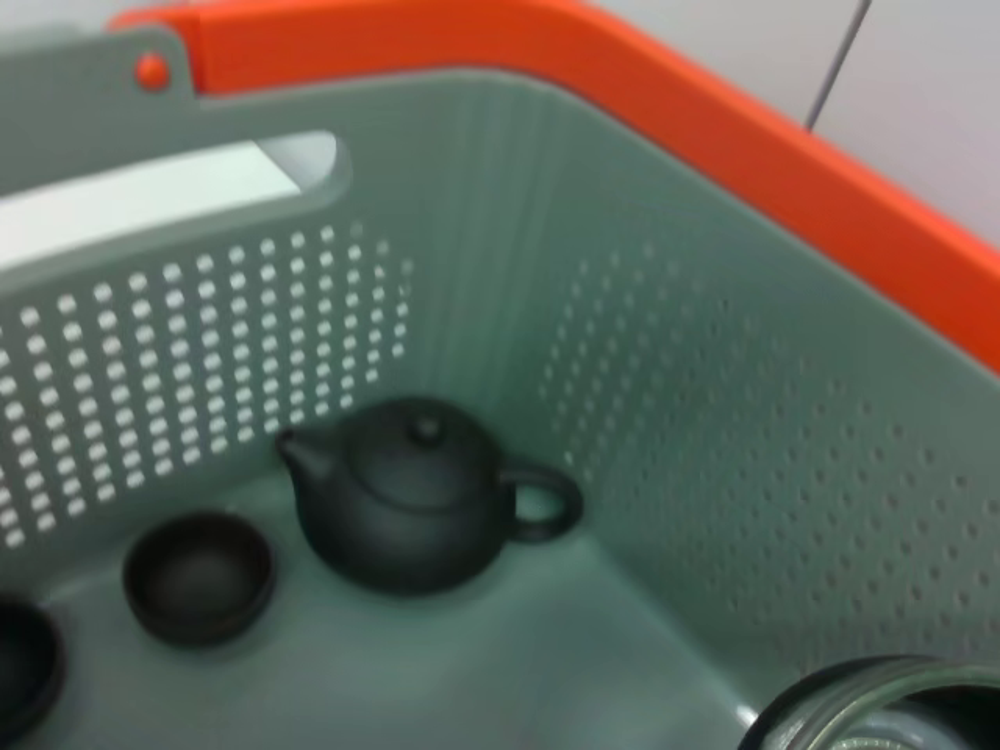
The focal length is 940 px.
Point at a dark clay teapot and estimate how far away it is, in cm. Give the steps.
Location: (403, 488)
Edges: (302, 528), (531, 462)
Size in pixels = √((531 - 302)² + (528 - 462)²) = 238 px
Physical size ≈ 8.8 cm
Depth = focal length × physical size / size in pixels = 940 × 8.8 / 238 = 34.8 cm
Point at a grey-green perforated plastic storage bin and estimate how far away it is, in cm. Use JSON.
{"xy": [778, 444], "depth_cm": 29.5}
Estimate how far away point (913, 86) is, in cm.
30.0
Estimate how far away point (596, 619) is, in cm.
35.6
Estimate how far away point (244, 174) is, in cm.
51.3
